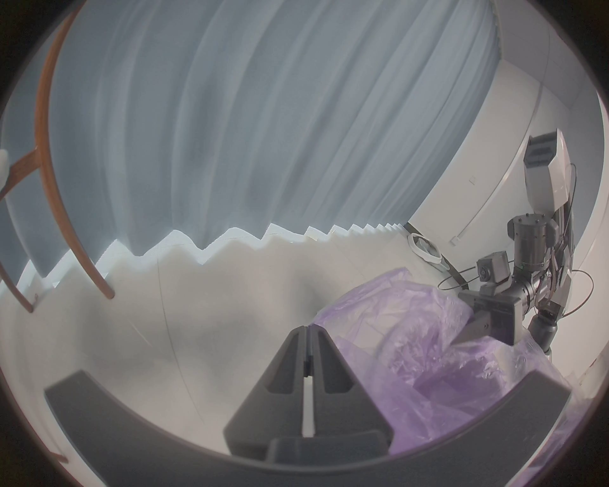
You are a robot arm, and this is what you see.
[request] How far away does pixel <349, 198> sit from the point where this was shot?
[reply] 755 mm
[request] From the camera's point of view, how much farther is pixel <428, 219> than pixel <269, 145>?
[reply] 1218 mm
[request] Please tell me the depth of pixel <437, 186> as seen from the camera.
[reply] 1503 mm
